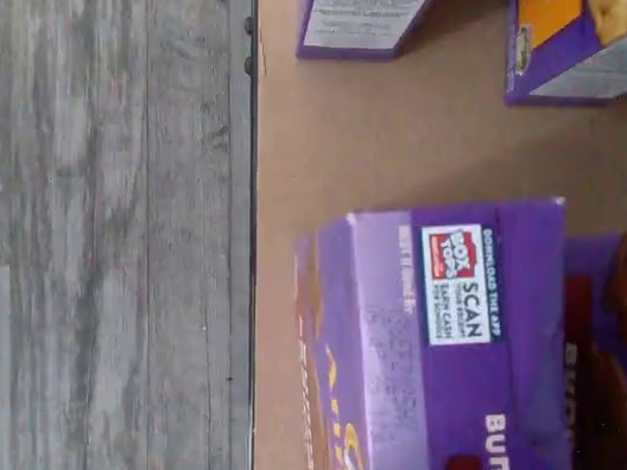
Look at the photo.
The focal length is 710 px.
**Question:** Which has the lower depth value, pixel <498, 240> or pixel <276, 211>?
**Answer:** pixel <498, 240>

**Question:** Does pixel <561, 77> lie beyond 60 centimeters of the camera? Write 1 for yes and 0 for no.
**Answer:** 0

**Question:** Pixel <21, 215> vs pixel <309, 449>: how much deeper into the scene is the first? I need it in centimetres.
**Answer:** 12.7

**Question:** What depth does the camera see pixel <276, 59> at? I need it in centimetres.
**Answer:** 35.3

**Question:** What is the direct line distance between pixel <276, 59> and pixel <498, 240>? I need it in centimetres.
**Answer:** 22.8

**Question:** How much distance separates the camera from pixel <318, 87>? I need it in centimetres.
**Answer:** 35.4

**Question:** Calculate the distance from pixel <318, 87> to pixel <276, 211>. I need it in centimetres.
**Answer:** 6.5

